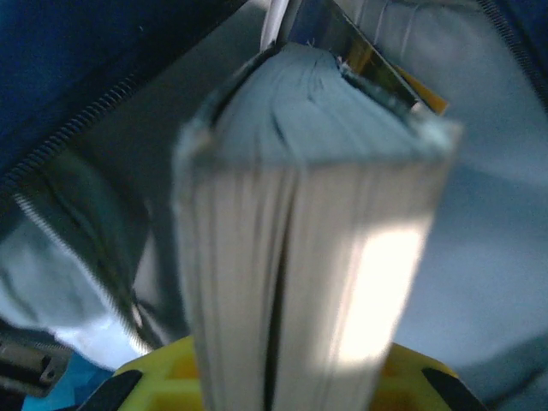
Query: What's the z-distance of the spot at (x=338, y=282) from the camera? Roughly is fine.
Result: 50 millimetres.
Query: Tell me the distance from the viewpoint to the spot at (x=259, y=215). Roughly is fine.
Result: 47 millimetres.
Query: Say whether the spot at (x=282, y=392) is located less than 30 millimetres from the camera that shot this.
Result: Nope.
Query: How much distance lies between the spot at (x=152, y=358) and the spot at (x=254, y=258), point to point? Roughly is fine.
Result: 37 millimetres.
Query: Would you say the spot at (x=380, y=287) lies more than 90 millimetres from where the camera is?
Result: Nope.
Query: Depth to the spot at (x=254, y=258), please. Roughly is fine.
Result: 48 millimetres.
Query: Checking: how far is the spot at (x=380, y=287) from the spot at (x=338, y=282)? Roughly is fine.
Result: 7 millimetres.
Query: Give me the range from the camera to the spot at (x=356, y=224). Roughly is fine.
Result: 48 millimetres.
